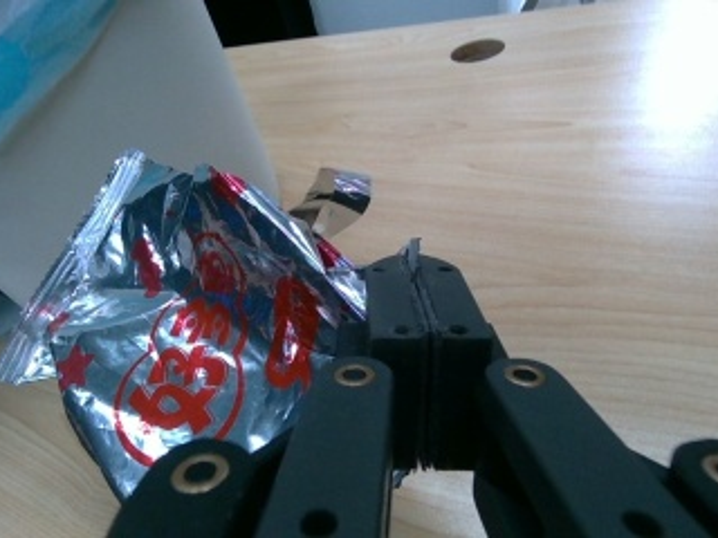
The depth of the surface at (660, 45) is 367 mm.
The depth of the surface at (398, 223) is 300 mm.
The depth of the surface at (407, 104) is 412 mm.
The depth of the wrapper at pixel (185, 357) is 116 mm.
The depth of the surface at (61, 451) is 241 mm.
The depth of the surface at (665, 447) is 172 mm.
